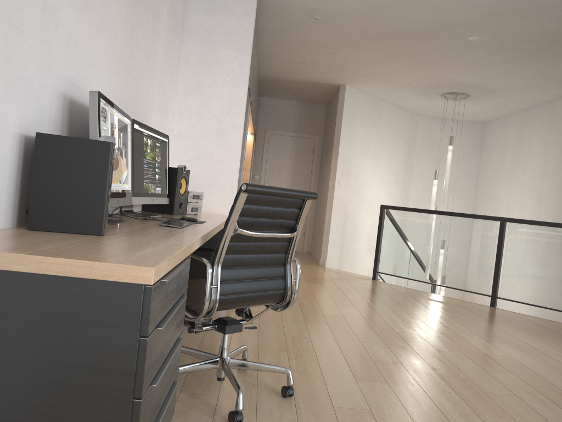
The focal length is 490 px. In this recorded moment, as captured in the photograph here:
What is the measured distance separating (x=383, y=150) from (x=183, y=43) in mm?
4704

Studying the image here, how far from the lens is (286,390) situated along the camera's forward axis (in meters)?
2.31

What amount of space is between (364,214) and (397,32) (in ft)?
11.6

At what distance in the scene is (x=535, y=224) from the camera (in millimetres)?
5141

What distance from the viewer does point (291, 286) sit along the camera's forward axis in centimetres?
234

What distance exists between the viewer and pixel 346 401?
2.36 meters

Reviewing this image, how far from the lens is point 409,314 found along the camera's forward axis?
4545mm

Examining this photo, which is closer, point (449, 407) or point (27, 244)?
point (27, 244)

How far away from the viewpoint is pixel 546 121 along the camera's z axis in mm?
6857

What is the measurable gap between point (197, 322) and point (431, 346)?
2.07m

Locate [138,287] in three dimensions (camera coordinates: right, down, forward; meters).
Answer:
(-0.34, 0.18, 1.16)

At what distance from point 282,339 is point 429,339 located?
120 cm

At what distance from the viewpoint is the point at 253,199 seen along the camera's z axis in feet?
6.68

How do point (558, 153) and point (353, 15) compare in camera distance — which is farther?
point (558, 153)

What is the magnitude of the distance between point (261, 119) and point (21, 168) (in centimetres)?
721

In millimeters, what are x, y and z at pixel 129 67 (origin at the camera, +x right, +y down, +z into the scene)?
(-862, -816, 2766)

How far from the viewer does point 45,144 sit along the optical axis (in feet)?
5.31

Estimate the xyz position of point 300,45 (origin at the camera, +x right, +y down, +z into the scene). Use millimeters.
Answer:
(223, -1889, 5575)

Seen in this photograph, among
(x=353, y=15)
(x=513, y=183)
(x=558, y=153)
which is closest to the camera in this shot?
(x=353, y=15)

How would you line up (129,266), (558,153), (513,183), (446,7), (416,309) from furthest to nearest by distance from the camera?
(513,183), (558,153), (416,309), (446,7), (129,266)

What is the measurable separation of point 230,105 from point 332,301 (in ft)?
6.86

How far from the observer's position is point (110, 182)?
5.57 ft

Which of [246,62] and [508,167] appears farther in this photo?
[508,167]
